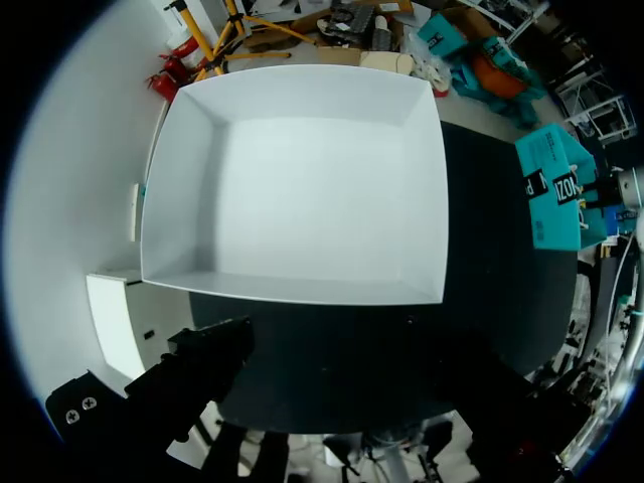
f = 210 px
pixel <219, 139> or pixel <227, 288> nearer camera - Pixel <227, 288>
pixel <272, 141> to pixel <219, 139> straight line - 11.3cm
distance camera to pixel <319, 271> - 34.5cm
